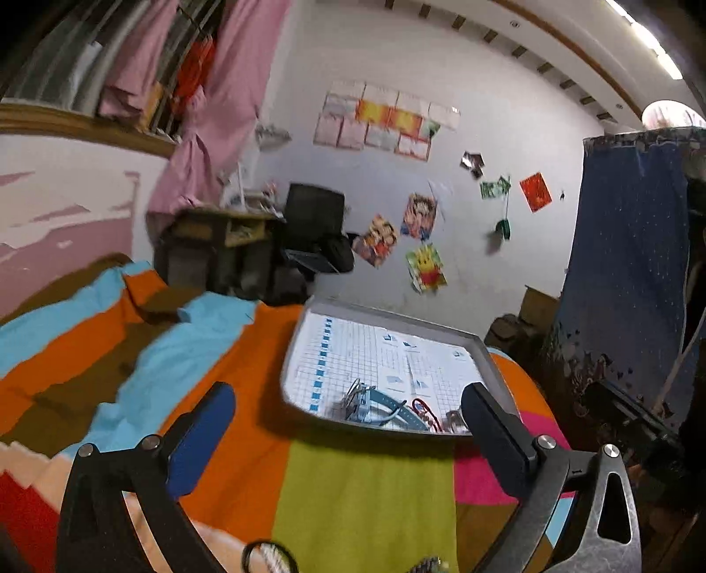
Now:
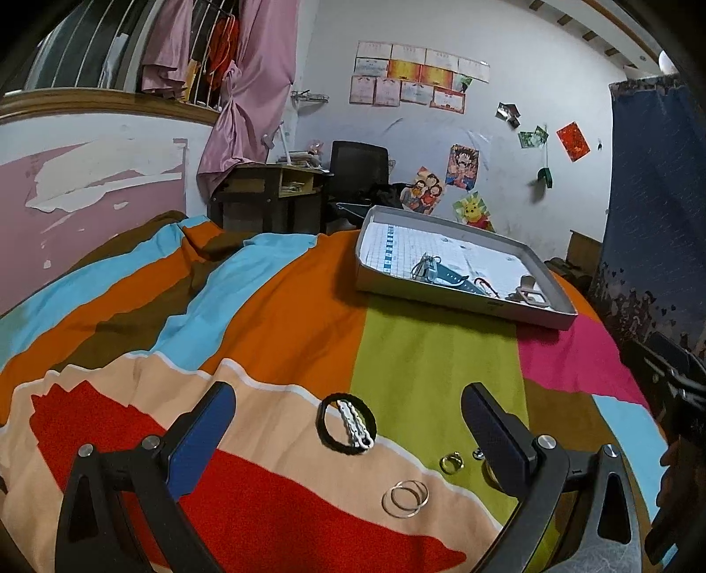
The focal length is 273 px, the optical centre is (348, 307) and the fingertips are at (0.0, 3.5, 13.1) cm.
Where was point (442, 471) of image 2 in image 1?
out of view
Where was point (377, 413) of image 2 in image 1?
[299, 559]
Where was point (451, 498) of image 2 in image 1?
out of view
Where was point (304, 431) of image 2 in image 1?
out of view
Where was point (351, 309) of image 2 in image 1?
[274, 440]
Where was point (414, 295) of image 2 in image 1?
[343, 428]
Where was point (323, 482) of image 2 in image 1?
out of view
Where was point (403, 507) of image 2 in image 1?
out of view
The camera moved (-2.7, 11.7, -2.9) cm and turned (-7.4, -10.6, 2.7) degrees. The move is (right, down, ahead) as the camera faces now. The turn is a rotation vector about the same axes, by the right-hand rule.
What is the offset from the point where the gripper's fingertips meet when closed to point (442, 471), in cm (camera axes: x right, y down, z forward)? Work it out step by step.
In image 1: out of view, so can't triangulate
Depth ≈ 19.9 cm
Right of the camera ≈ 8.3 cm
Down from the camera ≈ 14.6 cm
Offset = (right, down, depth) - fingertips = (8.3, 14.6, 19.9) - (0.0, 3.5, 13.1) = (8.3, 11.1, 6.8) cm
Between the fingers? no
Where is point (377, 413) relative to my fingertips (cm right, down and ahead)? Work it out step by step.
In image 1: (299, 559)
Lens distortion: too large to triangulate
Depth ≈ 23.7 cm
Right of the camera ≈ 2.7 cm
Down from the camera ≈ 9.8 cm
Offset = (right, down, depth) - fingertips = (2.7, 9.8, 23.7) - (0.0, 3.5, 13.1) = (2.7, 6.3, 10.6) cm
Between the fingers? no
